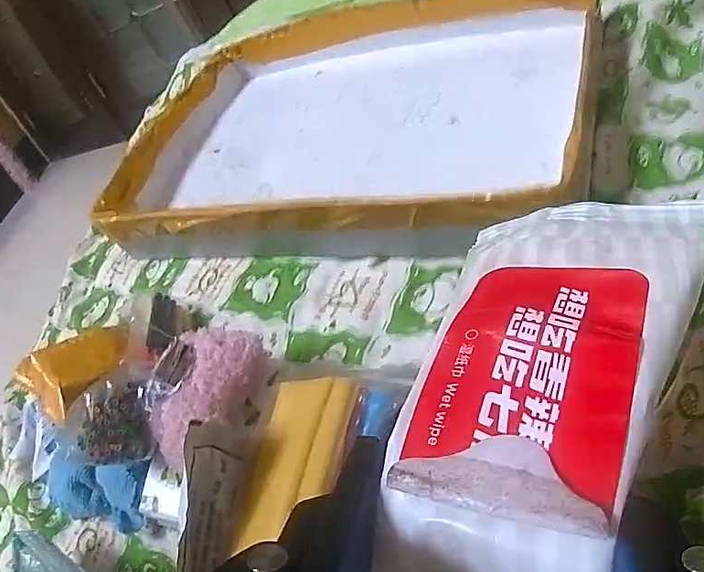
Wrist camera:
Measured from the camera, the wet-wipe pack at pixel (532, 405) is 9.8 cm away.
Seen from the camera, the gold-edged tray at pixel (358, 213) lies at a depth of 22.9 cm.
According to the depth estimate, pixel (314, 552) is 7.9 cm from the camera.
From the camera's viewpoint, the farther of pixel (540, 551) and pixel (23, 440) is pixel (23, 440).
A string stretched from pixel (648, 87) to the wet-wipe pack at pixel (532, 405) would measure 22.7 cm.
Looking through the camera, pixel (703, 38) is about 24.8 cm away.
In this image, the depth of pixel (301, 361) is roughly 24.5 cm.
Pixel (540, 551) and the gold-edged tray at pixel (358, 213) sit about 16.6 cm from each other.
